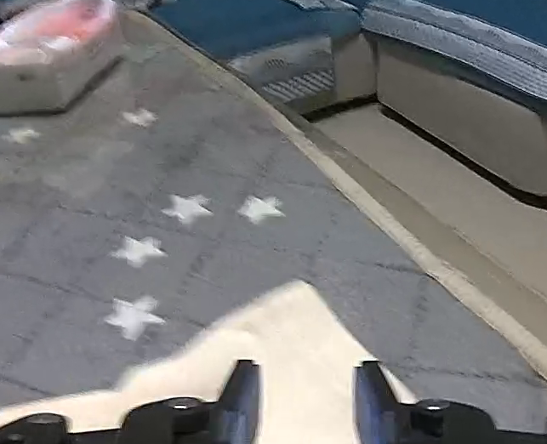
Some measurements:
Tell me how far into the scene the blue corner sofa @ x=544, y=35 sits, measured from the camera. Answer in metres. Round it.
1.38
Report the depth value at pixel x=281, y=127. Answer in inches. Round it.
15
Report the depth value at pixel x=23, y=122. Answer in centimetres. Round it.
44
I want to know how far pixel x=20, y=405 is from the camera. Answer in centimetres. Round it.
22
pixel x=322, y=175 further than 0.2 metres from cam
Yep.
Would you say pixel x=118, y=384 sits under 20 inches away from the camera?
Yep.
